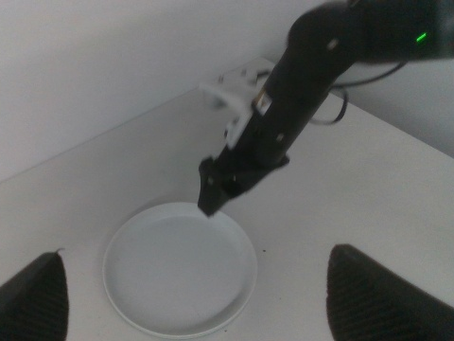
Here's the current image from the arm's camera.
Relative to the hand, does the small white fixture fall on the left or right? Right
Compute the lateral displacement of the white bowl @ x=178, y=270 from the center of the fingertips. Left by 0.9cm
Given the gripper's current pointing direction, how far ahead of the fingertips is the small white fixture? 33.2cm
